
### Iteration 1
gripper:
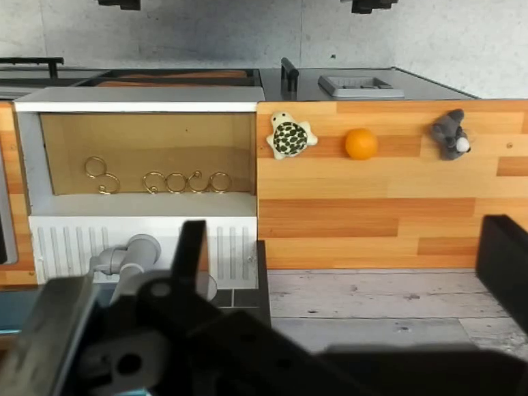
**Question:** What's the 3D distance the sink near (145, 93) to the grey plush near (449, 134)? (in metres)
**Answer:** 0.440 m

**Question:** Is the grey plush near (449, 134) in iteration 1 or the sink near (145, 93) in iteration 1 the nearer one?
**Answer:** the grey plush

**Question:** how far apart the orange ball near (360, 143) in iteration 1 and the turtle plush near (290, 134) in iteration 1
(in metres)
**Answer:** 0.093 m


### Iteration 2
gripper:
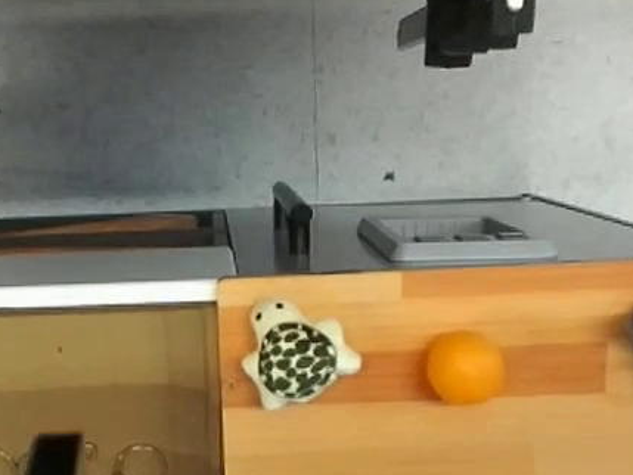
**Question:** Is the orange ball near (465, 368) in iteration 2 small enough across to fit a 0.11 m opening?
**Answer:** yes

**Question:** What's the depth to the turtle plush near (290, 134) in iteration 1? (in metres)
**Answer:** 0.672 m

